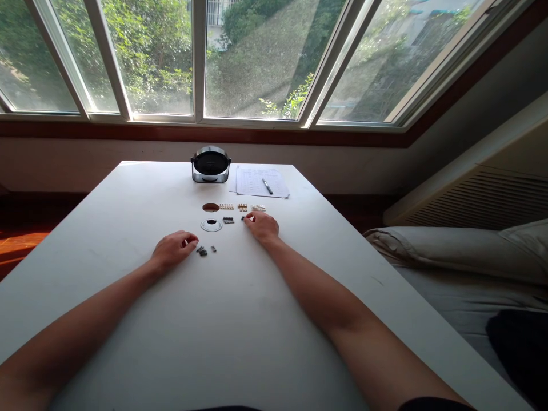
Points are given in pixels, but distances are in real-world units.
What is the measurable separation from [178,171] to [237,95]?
75.7 cm

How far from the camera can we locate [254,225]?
517 mm

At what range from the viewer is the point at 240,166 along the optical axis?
2.986ft

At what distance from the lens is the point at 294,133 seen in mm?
1480

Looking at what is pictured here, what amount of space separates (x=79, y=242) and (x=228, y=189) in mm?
547

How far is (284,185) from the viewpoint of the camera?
2.735 ft

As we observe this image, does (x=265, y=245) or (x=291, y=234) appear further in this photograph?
(x=291, y=234)

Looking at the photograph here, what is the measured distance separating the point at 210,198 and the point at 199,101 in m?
0.90

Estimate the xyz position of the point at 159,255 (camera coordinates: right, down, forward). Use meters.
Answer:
(-0.241, 0.147, 0.333)

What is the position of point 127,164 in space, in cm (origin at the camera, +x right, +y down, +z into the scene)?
(-69.9, -27.1, 69.7)

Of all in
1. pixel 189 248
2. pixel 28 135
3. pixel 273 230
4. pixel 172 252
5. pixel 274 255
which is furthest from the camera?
pixel 28 135

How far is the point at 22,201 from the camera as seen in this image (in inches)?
38.73

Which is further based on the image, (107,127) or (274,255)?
(107,127)

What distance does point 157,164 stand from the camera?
764mm

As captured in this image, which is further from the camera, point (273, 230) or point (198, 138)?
point (198, 138)

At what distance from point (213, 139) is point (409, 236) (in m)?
1.54

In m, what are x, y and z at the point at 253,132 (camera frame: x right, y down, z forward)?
(-0.165, -0.775, 1.448)

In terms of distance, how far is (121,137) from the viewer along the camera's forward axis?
1.11 metres

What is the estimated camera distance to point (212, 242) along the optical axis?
469 millimetres

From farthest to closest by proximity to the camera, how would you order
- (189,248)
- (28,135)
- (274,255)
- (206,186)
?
(28,135) → (206,186) → (274,255) → (189,248)

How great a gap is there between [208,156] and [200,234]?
399 millimetres

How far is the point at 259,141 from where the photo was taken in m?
1.61

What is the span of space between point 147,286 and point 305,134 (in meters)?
1.61
